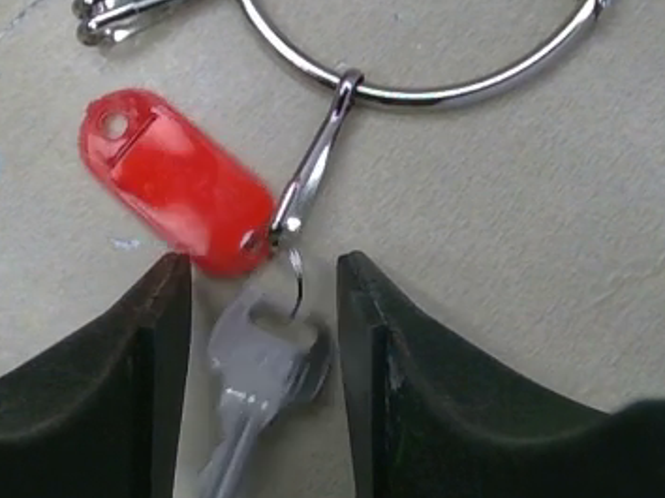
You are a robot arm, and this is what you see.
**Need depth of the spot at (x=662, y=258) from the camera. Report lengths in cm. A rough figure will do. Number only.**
15

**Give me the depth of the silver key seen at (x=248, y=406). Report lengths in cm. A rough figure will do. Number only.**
15

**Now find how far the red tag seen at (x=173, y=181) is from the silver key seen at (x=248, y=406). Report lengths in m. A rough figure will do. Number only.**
0.05

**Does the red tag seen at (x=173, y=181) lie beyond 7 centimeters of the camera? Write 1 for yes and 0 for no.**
1

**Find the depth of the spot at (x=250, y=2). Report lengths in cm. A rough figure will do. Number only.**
15

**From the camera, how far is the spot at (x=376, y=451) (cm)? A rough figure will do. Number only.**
10

